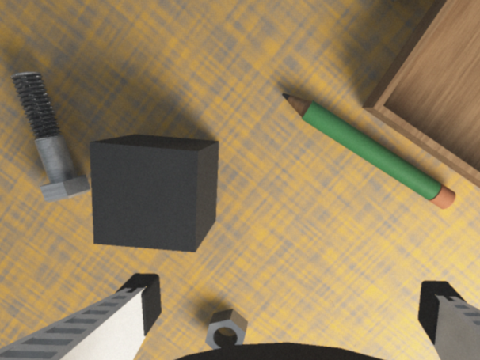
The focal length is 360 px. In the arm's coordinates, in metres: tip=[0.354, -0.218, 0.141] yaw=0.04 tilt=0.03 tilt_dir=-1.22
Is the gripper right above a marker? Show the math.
Marker: pixel (372, 151)
Spot straight below the gripper: (289, 208)
Error right in the image ≈ 0.049 m
Error up in the image ≈ 0.040 m
Image right, in the arm's axes = (cos(yaw), sin(yaw)) = (cos(0.04), sin(0.04)) = (0.999, 0.040)
Image up, in the arm's axes = (-sin(yaw), cos(yaw)) = (-0.040, 0.999)
Move = error right × image right + error up × image up = 0.049 × (0.999, 0.040) + 0.040 × (-0.040, 0.999) = (0.047, 0.042) m
Target = tip + move = (0.354, -0.218) + (0.047, 0.042) = (0.401, -0.176) m
Distance to move = √(0.047² + 0.042²) = 0.063 m
Lined up (within 0.02 m)? 0.063 ≥ 0.02, so no
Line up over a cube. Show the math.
Cube: pixel (154, 191)
Spot straight below the gripper: (289, 208)
Error right in the image ≈ -0.069 m
Error up in the image ≈ 0.024 m
Image right, in the arm's axes = (cos(yaw), sin(yaw)) = (cos(0.04), sin(0.04)) = (0.999, 0.040)
Image up, in the arm's axes = (-sin(yaw), cos(yaw)) = (-0.040, 0.999)
Move = error right × image right + error up × image up = -0.069 × (0.999, 0.040) + 0.024 × (-0.040, 0.999) = (-0.070, 0.021) m
Target = tip + move = (0.354, -0.218) + (-0.070, 0.021) = (0.284, -0.197) m
Distance to move = √((-0.070)² + 0.021²) = 0.073 m
Already lined up (within 0.02 m)? 0.073 ≥ 0.02, so no
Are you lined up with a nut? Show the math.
Nut: pixel (226, 320)
Spot straight below the gripper: (289, 208)
Error right in the image ≈ -0.042 m
Error up in the image ≈ -0.076 m
Image right, in the arm's axes = (cos(yaw), sin(yaw)) = (cos(0.04), sin(0.04)) = (0.999, 0.040)
Image up, in the arm's axes = (-sin(yaw), cos(yaw)) = (-0.040, 0.999)
Move = error right × image right + error up × image up = -0.042 × (0.999, 0.040) + (-0.076) × (-0.040, 0.999) = (-0.039, -0.078) m
Target = tip + move = (0.354, -0.218) + (-0.039, -0.078) = (0.315, -0.296) m
Distance to move = √((-0.039)² + (-0.078)²) = 0.087 m
Lined up (within 0.02 m)? 0.087 ≥ 0.02, so no
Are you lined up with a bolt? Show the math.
Bolt: pixel (48, 139)
Spot straight below the gripper: (289, 208)
Error right in the image ≈ -0.143 m
Error up in the image ≈ 0.046 m
Image right, in the arm's axes = (cos(yaw), sin(yaw)) = (cos(0.04), sin(0.04)) = (0.999, 0.040)
Image up, in the arm's axes = (-sin(yaw), cos(yaw)) = (-0.040, 0.999)
Move = error right × image right + error up × image up = -0.143 × (0.999, 0.040) + 0.046 × (-0.040, 0.999) = (-0.145, 0.040) m
Target = tip + move = (0.354, -0.218) + (-0.145, 0.040) = (0.209, -0.178) m
Distance to move = √((-0.145)² + 0.040²) = 0.150 m
Lined up (within 0.02 m)? 0.150 ≥ 0.02, so no
